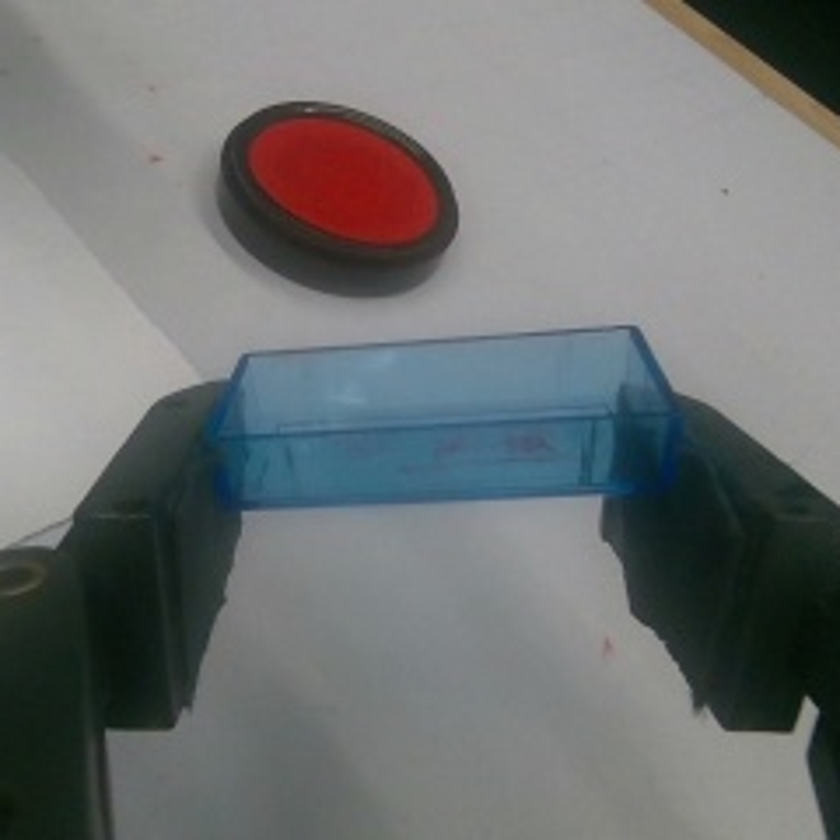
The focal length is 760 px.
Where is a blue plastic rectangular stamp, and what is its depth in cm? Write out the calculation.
Pixel: (505, 435)
Edges: (207, 427), (676, 407)
Size in the image = sqrt((676 - 207)^2 + (427 - 407)^2) = 469 px
Physical size: about 4.7 cm
Depth = focal length * physical size / size in the image = 760 * 4.7 / 469 = 7.6 cm
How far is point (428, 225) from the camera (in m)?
0.211
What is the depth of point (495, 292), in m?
0.223
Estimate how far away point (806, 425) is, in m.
0.230
